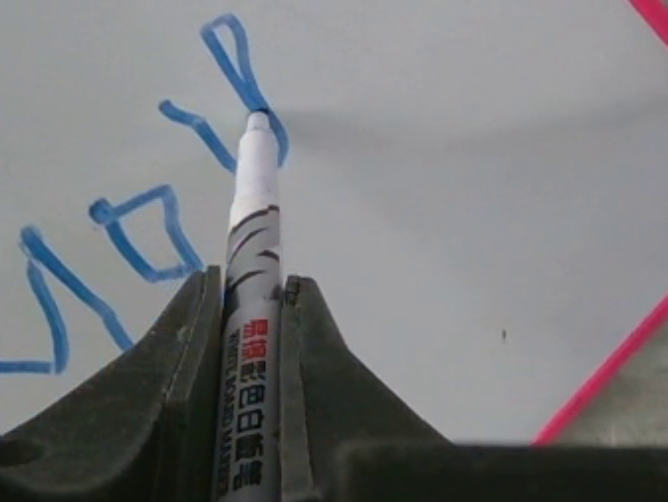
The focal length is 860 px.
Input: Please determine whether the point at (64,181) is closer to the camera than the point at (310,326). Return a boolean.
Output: false
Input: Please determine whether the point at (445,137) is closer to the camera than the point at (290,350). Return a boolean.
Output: false
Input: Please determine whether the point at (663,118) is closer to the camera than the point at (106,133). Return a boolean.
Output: false
